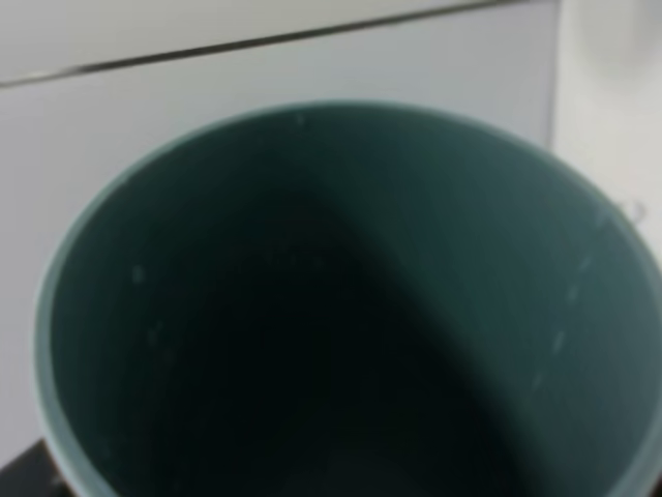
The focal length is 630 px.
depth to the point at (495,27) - 37.2 cm
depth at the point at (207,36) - 35.6 cm
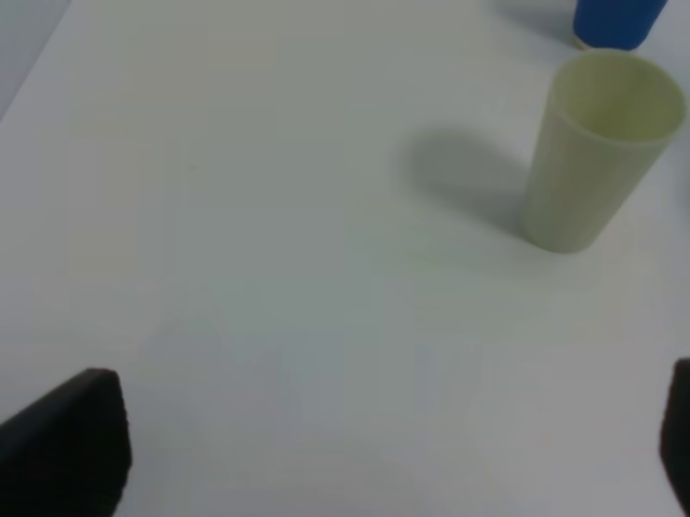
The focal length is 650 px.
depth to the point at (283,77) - 51.2 cm
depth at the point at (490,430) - 34.0 cm
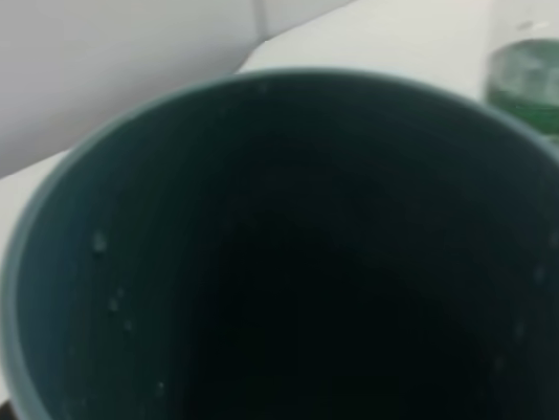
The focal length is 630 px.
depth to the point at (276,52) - 50.7 cm
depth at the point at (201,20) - 49.1 cm
